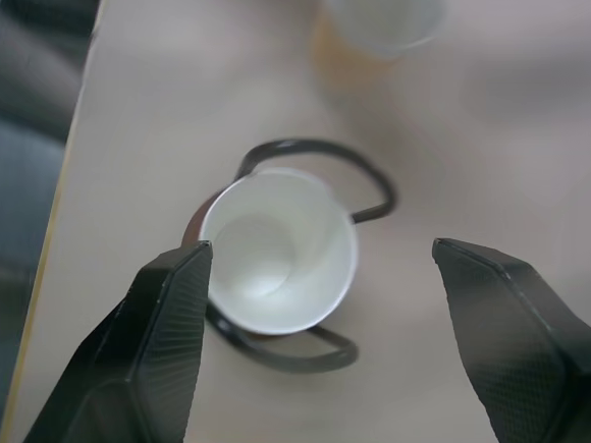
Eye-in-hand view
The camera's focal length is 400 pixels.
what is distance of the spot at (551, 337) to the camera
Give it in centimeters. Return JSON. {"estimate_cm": 6}
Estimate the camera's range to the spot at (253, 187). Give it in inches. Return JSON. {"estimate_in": 8}
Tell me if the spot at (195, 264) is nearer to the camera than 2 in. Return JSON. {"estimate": false}
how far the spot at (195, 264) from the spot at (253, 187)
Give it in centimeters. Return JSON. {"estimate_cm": 12}
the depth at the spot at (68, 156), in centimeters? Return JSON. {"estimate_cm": 25}
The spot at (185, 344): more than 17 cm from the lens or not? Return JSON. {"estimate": false}
